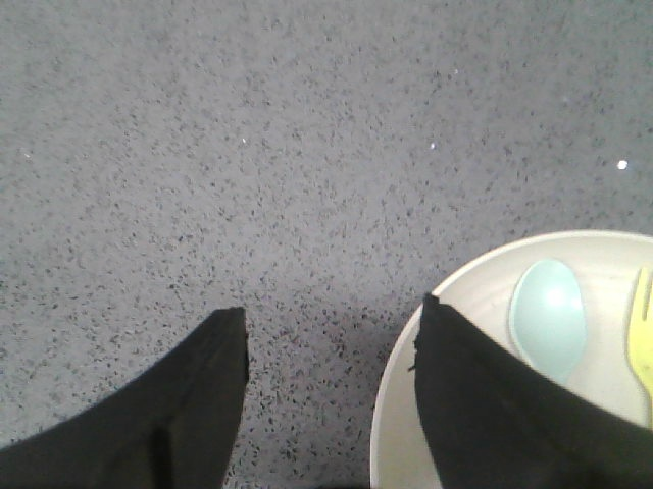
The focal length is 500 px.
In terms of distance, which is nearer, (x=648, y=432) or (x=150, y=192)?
(x=648, y=432)

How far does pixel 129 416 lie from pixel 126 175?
257mm

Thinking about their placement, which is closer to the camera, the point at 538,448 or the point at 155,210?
the point at 538,448

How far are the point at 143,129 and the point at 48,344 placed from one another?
0.454ft

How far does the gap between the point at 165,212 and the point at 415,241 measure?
0.143m

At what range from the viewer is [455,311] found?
0.361 ft

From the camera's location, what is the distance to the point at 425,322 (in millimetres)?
113

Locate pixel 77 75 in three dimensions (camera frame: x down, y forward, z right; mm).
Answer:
(-101, 348, -173)

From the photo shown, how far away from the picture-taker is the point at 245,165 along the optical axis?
0.981ft

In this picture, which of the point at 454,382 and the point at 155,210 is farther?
the point at 155,210

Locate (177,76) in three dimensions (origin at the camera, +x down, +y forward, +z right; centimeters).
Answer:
(-9.7, 33.8, -10.1)

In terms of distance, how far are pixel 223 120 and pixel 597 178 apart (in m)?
0.220

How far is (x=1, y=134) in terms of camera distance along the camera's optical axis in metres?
0.330

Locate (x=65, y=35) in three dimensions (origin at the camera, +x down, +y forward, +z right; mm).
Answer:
(-137, 370, -192)

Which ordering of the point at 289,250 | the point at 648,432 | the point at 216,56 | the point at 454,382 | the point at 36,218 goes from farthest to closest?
the point at 216,56, the point at 36,218, the point at 289,250, the point at 454,382, the point at 648,432

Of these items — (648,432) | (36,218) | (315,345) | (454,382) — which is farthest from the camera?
(36,218)

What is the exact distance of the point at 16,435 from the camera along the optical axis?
24.0 centimetres

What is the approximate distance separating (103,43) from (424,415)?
1.156 feet

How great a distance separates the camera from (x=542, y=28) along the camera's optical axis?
0.327 meters

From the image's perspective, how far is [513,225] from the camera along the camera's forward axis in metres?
0.266

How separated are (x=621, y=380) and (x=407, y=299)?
0.101 meters

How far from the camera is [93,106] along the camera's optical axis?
333 millimetres

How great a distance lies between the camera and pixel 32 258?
285 mm
